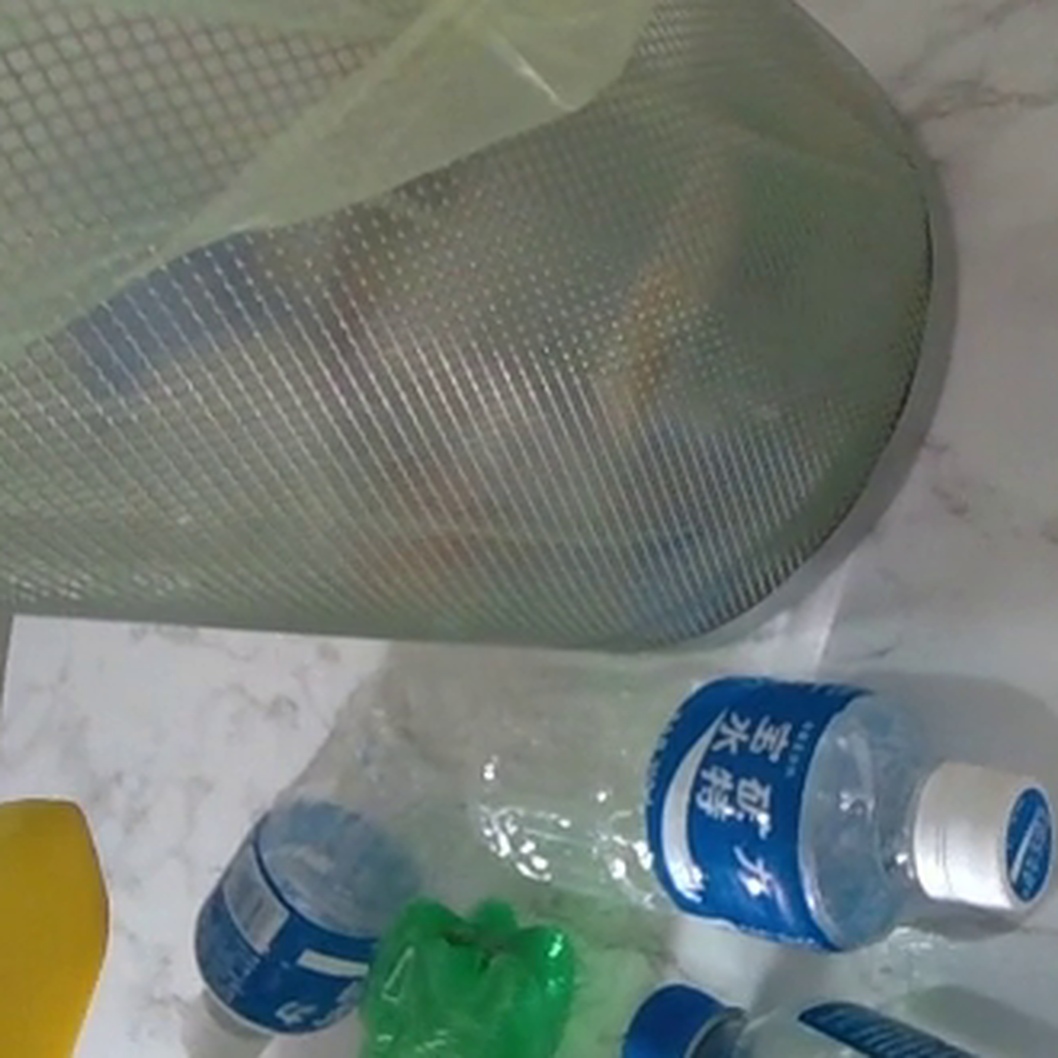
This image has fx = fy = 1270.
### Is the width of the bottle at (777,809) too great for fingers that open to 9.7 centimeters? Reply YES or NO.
NO

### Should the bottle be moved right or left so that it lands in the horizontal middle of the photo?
left

